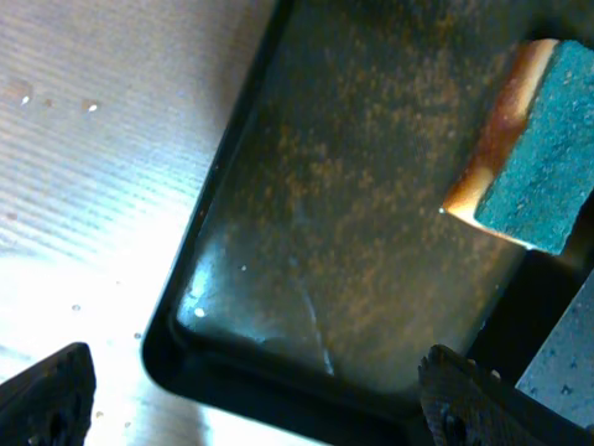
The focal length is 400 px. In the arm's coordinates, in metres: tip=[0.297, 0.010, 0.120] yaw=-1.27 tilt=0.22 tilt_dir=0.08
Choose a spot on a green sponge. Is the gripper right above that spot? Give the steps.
Green sponge: at (592, 104)
Where the gripper would land: (245, 231)
Error right in the picture ≈ 0.156 m
Error up in the picture ≈ 0.067 m
Picture right, in the arm's axes = (cos(yaw), sin(yaw)) = (cos(-1.27), sin(-1.27)) = (0.296, -0.955)
Picture up, in the arm's axes = (-sin(yaw), cos(yaw)) = (0.955, 0.296)
Move = error right * picture right + error up * picture up = 0.156 * (0.296, -0.955) + 0.067 * (0.955, 0.296) = (0.110, -0.129) m
New position = tip + move = (0.297, 0.010) + (0.110, -0.129) = (0.407, -0.119) m
Distance to move = sqrt(0.110^2 + (-0.129)^2) = 0.170 m
Lined up (within 0.02 m)? 0.170 >= 0.02, so no
